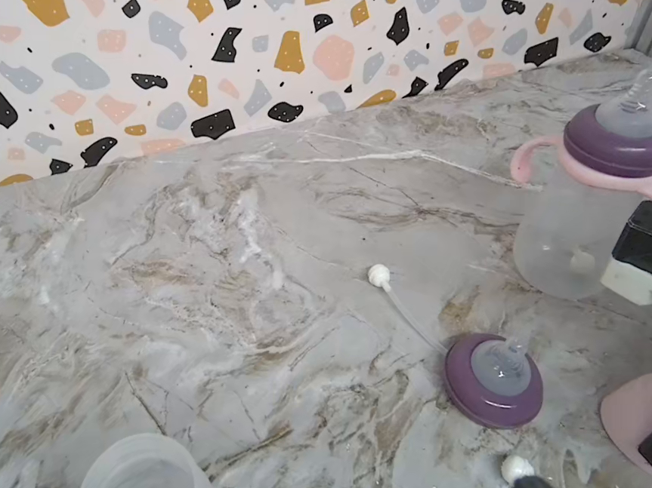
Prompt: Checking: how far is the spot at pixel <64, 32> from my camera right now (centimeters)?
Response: 49.7 centimeters.

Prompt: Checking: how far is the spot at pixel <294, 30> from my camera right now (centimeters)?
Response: 61.9 centimeters.

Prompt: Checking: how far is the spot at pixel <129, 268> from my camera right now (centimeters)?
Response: 46.6 centimeters.

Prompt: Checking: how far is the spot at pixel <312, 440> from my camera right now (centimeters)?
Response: 37.0 centimeters.

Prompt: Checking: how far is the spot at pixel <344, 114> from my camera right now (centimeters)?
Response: 67.8 centimeters.

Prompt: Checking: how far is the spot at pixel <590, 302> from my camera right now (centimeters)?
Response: 48.1 centimeters.

